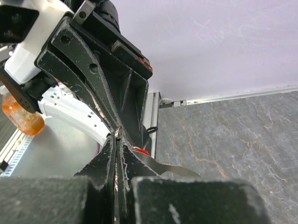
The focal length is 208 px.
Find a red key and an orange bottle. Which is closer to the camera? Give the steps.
Red key: pixel (141, 151), depth ~ 17.5 cm
Orange bottle: pixel (19, 116), depth ~ 71.4 cm
Depths: 17.5 < 71.4
Closer to the camera: red key
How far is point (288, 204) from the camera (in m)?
0.372
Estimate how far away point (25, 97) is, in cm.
47.7
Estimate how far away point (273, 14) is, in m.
0.512
